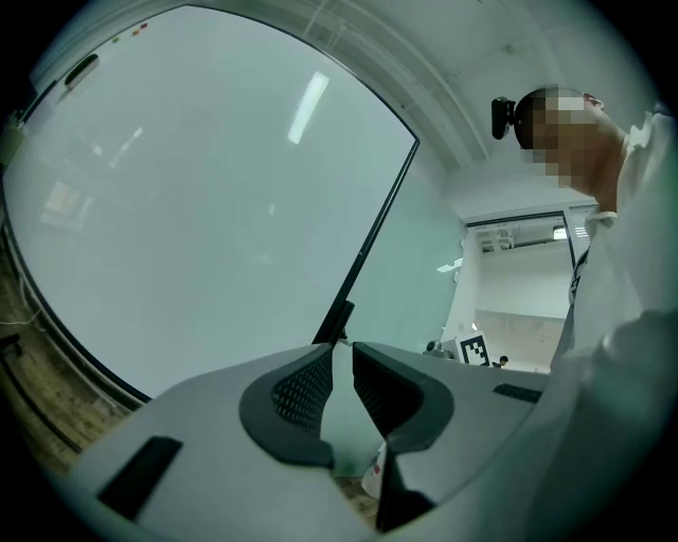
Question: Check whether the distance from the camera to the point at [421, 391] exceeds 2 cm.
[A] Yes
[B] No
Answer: [A] Yes

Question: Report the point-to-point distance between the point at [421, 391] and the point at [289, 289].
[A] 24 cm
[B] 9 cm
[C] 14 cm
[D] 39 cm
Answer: [A] 24 cm

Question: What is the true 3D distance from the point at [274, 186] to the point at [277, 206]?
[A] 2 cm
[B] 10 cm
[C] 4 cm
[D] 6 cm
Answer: [C] 4 cm

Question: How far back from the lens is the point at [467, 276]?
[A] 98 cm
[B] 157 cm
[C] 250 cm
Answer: [B] 157 cm

